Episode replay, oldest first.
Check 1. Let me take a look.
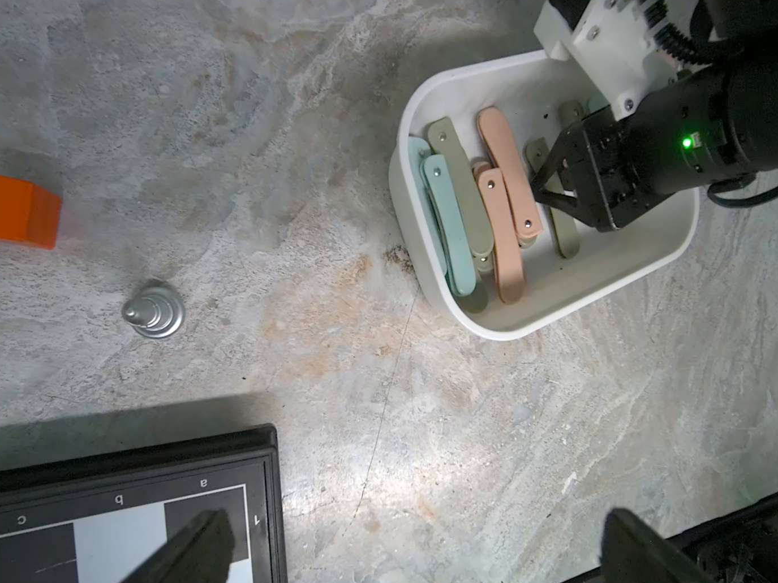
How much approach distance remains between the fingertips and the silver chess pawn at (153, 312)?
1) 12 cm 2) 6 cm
1
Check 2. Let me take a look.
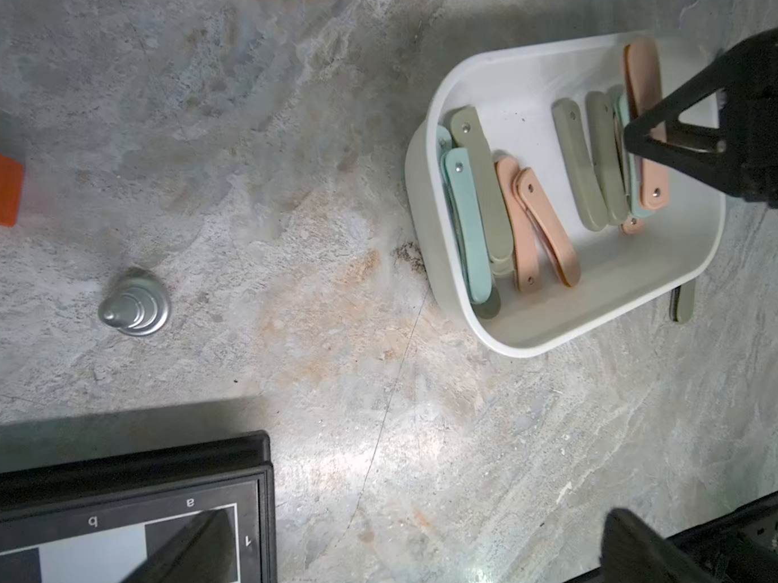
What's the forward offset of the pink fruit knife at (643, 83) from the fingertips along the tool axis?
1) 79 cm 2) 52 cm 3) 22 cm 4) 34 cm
3
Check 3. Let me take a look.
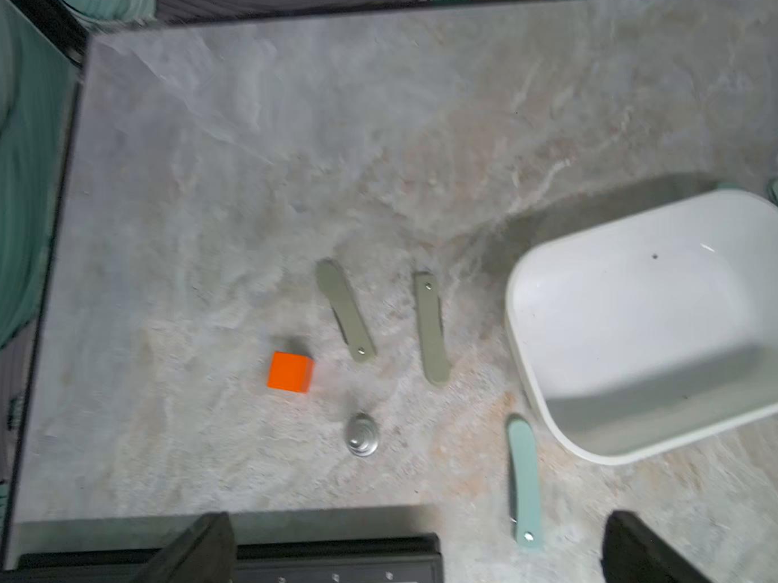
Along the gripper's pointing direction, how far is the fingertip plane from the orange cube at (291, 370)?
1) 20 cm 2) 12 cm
1
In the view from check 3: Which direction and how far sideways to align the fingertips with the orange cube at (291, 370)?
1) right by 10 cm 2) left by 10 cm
2
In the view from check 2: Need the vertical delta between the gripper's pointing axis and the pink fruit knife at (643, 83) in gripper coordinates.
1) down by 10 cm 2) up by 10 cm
2
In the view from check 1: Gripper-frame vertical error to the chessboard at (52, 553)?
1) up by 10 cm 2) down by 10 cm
2
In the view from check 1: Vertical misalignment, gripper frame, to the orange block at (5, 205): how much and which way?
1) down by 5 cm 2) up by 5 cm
2
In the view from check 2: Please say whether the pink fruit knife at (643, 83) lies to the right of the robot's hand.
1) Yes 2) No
1
